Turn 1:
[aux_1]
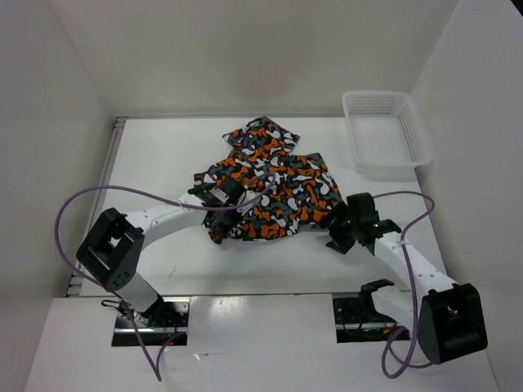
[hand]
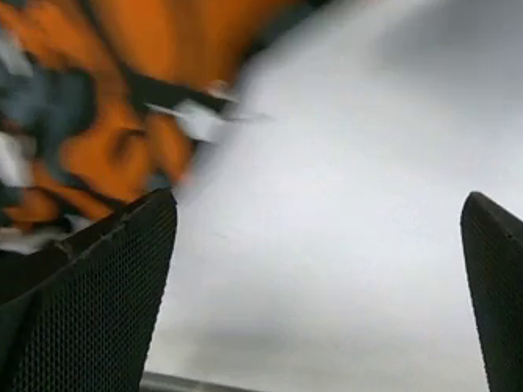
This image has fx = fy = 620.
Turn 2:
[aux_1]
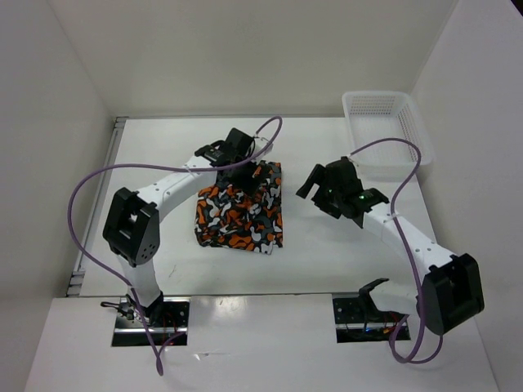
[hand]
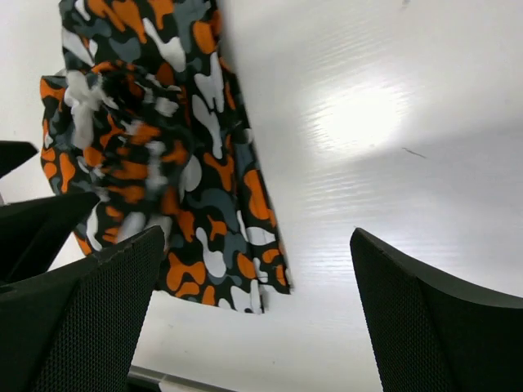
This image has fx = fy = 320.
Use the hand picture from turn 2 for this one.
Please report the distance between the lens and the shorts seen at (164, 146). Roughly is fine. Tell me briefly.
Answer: The shorts seen at (164, 146) sits about 28 centimeters away.
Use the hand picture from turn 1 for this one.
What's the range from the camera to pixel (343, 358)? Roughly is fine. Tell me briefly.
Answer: Around 32 centimeters.
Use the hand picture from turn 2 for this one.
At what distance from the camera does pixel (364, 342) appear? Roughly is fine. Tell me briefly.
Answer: Maybe 28 centimeters.
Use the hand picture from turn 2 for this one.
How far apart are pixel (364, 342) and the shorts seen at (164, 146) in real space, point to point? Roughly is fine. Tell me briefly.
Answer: It comes to 24 centimeters.
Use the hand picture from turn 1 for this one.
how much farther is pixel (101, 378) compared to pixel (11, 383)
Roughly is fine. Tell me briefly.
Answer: That's about 3 centimeters.
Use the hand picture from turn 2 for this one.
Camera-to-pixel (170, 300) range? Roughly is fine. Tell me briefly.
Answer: That's 41 centimeters.
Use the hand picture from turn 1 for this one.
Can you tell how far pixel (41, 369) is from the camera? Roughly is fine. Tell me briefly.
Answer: Pixel (41, 369) sits about 9 centimeters away.
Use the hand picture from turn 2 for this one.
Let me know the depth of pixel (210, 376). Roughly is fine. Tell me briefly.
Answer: Roughly 41 centimeters.
